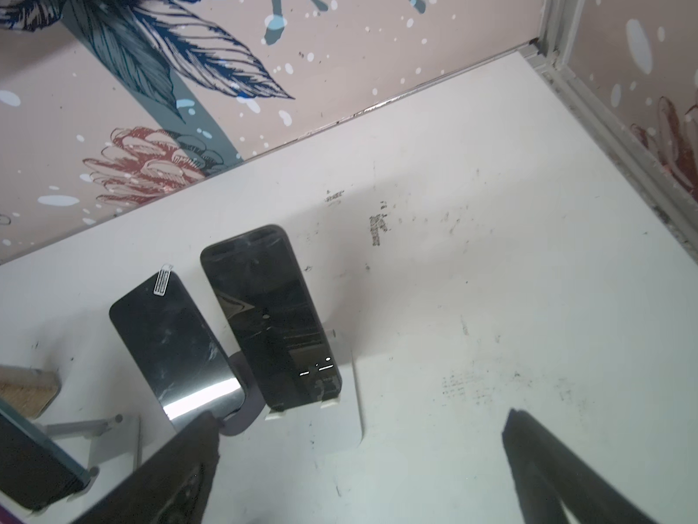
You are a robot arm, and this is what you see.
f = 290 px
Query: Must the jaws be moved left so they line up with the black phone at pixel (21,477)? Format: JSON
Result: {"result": true}
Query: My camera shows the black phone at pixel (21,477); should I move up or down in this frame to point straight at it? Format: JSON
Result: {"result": "down"}
